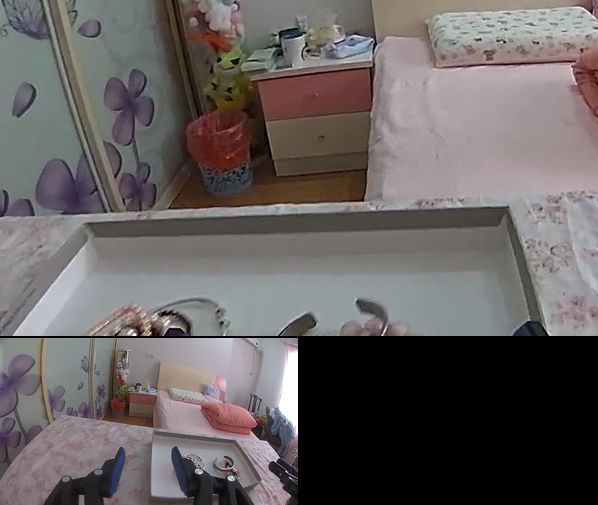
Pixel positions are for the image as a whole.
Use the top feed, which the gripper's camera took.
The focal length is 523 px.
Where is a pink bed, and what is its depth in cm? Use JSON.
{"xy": [481, 123], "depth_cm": 130.3}
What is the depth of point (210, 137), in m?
1.96
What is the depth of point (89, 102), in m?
1.53
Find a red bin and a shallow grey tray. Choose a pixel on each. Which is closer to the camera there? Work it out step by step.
Red bin: pixel (218, 146), depth: about 196.1 cm
Shallow grey tray: pixel (305, 230), depth: about 36.0 cm
Compare the depths: 36.0 < 196.1
Answer: shallow grey tray
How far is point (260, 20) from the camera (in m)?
2.17
